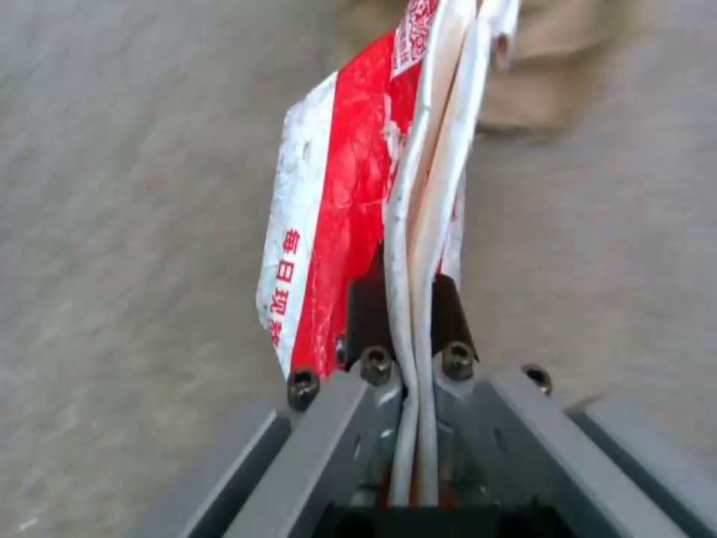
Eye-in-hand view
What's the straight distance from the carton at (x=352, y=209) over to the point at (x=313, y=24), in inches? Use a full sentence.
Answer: From the carton at (x=352, y=209) to the point at (x=313, y=24) it is 5.6 in.
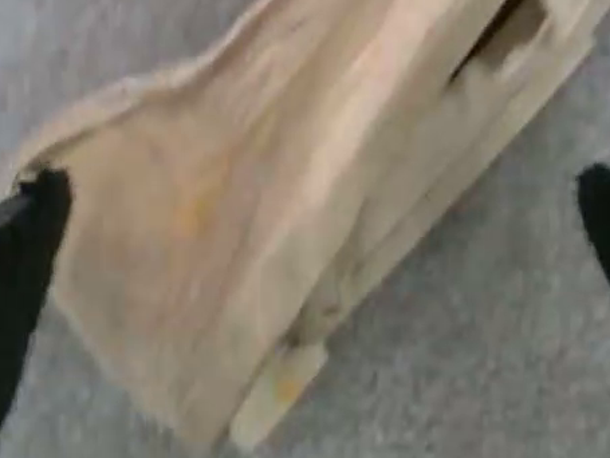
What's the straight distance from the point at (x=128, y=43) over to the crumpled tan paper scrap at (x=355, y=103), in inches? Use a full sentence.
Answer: From the point at (x=128, y=43) to the crumpled tan paper scrap at (x=355, y=103) it is 3.7 in.
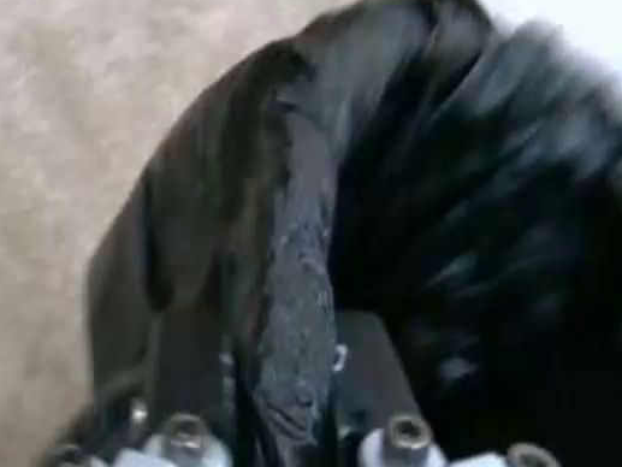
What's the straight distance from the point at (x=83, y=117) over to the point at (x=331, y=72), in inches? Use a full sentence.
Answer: From the point at (x=83, y=117) to the point at (x=331, y=72) it is 16.0 in.
